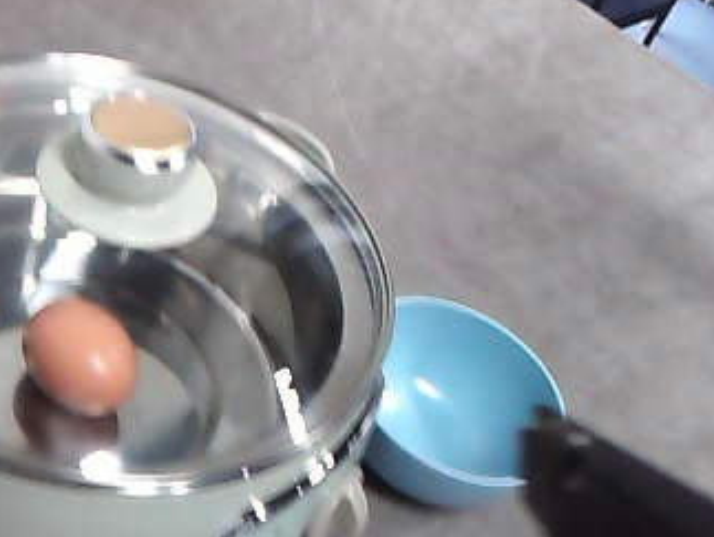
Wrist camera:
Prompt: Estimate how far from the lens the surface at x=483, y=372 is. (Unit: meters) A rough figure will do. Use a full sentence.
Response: The surface at x=483, y=372 appears at a camera distance of 0.56 meters.

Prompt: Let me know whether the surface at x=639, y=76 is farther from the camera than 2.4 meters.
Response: no

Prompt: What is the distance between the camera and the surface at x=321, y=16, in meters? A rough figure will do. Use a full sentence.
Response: The camera sees the surface at x=321, y=16 at a depth of 0.87 meters.

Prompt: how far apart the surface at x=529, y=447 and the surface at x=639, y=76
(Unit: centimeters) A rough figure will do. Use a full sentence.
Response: distance from the surface at x=529, y=447 to the surface at x=639, y=76 is roughly 90 centimeters

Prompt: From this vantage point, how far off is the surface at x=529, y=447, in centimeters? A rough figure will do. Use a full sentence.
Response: In camera coordinates, the surface at x=529, y=447 has a depth of 14 centimeters.

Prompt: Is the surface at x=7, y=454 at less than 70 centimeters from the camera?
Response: yes

